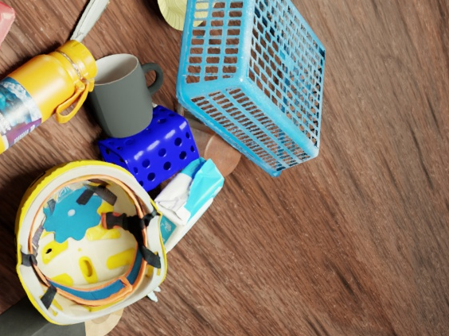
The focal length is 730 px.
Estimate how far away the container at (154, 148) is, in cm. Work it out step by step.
Edge pixels: (107, 162), (183, 116)
Physical size ≈ 13.1 cm
Size in pixels = sqrt((183 - 107)^2 + (162 - 116)^2) = 89 px
Depth = focal length * physical size / size in pixels = 730 * 13.1 / 89 = 107.4 cm
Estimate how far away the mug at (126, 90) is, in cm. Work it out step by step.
Edge pixels: (124, 53), (124, 137)
Physical size ≈ 12.1 cm
Size in pixels = 137 - 53 = 84 px
Depth = focal length * physical size / size in pixels = 730 * 12.1 / 84 = 105.2 cm
